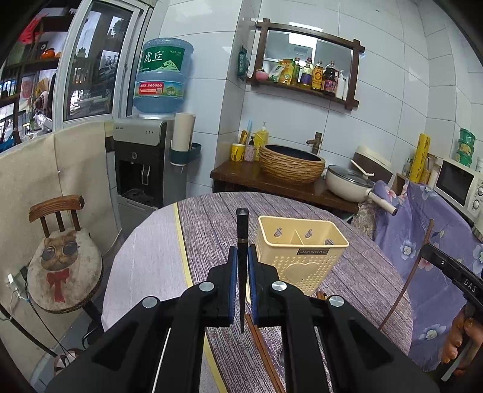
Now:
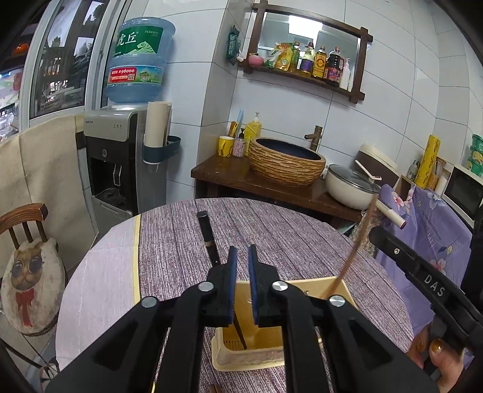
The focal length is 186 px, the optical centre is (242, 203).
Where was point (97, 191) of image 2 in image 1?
[123, 190]
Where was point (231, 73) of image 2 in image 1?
[241, 87]
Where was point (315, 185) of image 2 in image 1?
[317, 183]
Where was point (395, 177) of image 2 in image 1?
[388, 174]
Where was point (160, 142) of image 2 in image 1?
[186, 147]
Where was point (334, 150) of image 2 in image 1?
[333, 153]
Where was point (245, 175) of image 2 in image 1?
[257, 175]
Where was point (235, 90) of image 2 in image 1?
[244, 102]
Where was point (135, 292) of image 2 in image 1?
[181, 253]
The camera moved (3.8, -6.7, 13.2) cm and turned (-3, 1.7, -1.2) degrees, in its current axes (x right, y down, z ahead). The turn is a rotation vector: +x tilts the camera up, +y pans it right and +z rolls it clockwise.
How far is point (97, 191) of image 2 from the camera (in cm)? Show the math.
In image 1: (123, 190)
Lens distortion: too large to triangulate
Depth ≈ 70.2 cm
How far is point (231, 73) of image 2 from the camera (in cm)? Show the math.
In image 1: (241, 87)
Lens distortion: too large to triangulate
Depth ≈ 84.4 cm
